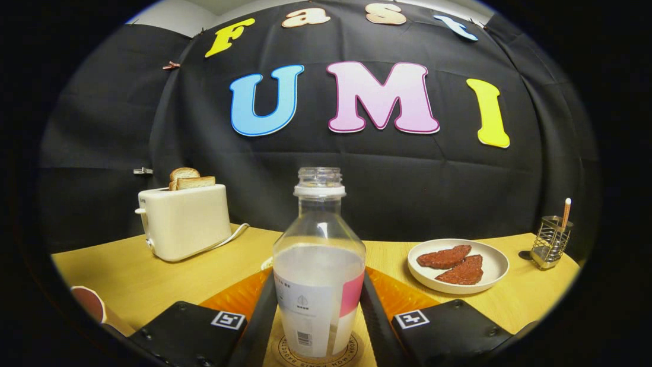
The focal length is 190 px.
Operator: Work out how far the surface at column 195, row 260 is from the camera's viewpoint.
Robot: 31cm
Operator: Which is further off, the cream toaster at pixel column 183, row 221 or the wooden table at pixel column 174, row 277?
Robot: The cream toaster
